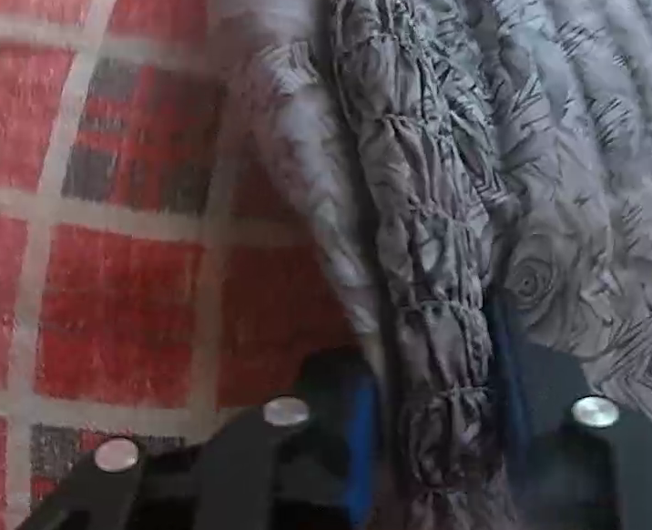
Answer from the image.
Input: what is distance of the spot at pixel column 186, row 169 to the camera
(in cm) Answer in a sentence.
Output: Relative to the camera, the spot at pixel column 186, row 169 sits at a depth of 14.8 cm.
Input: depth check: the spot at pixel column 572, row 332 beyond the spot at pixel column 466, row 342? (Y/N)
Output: Y
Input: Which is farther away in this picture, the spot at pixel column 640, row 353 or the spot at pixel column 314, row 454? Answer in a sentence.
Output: Of the two, the spot at pixel column 640, row 353 and the spot at pixel column 314, row 454, the farther is the spot at pixel column 640, row 353.
